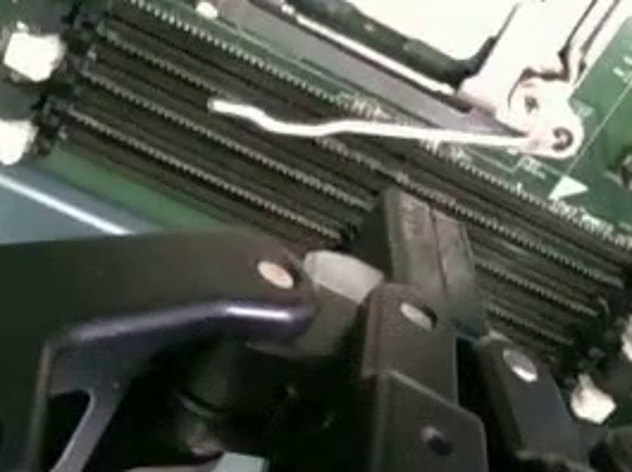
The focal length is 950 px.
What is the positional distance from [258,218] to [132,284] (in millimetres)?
123

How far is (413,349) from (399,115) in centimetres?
10.5

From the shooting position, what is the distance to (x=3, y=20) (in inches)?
7.99

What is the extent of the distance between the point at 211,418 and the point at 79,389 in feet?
0.066

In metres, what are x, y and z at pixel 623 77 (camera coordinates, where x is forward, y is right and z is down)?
(0.200, 0.065, -0.033)

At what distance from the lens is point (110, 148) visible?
0.213m

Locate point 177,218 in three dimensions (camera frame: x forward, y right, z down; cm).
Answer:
(22.2, -3.2, -0.4)

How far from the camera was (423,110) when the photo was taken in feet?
0.674

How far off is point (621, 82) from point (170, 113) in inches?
3.78

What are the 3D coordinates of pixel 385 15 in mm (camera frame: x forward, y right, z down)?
(188, 14, -43)

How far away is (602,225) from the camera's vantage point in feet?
0.716

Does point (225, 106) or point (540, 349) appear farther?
point (540, 349)

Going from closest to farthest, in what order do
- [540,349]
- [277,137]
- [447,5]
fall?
[447,5]
[277,137]
[540,349]

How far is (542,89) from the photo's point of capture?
0.197m

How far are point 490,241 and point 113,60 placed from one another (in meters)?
0.092

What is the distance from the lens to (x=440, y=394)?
103 millimetres

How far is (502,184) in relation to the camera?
8.45 inches

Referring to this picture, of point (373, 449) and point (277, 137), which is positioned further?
point (277, 137)

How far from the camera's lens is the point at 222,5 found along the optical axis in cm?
19.5

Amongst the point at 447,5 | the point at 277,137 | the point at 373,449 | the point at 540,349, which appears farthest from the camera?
the point at 540,349

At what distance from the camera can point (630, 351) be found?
0.213 metres

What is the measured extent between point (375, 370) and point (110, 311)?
0.094 feet
